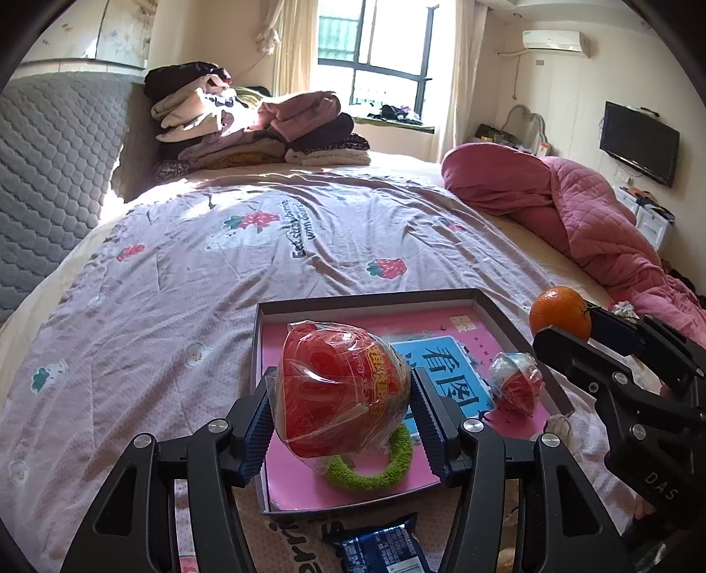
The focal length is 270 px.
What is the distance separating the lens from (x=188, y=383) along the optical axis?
0.23m

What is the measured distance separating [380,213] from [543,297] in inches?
21.13

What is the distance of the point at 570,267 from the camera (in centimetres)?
56.9

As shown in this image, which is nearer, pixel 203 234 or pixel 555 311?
pixel 555 311

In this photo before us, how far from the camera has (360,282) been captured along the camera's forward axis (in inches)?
15.99

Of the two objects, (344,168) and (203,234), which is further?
(344,168)

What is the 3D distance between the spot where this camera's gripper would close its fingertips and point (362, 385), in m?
0.05

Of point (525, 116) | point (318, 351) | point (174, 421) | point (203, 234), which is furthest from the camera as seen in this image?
point (525, 116)

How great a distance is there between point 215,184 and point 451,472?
2.920ft

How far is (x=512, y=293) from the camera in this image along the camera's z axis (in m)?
0.41

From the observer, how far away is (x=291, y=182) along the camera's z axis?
0.74 metres

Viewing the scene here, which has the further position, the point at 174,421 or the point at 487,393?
the point at 487,393

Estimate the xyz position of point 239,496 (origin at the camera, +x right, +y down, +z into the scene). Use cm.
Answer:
(-8.5, 15.2, 16.0)

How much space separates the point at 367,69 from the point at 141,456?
12.350 feet

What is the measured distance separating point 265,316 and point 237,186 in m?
0.58

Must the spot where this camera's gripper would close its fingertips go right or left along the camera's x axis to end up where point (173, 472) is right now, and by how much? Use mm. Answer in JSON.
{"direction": "left", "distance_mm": 55}

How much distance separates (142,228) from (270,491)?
598 millimetres

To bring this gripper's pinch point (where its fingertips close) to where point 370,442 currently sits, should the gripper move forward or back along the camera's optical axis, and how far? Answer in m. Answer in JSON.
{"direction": "back", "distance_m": 0.043}

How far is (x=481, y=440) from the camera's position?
2.69 inches

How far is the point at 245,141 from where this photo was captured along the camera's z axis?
3.227ft

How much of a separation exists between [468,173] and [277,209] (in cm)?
62.9

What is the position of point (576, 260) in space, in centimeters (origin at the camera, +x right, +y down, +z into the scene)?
(66.4, -12.2, 58.2)

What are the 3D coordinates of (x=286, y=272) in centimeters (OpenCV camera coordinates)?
(-9.4, -4.6, 39.9)

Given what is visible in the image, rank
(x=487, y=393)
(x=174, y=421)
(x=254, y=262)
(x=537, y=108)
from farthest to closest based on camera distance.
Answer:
(x=537, y=108)
(x=254, y=262)
(x=487, y=393)
(x=174, y=421)

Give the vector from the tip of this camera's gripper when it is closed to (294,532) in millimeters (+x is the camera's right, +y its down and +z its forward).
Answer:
(-39, 132, 12)

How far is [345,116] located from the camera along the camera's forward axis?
99.6cm

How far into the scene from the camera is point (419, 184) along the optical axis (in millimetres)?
841
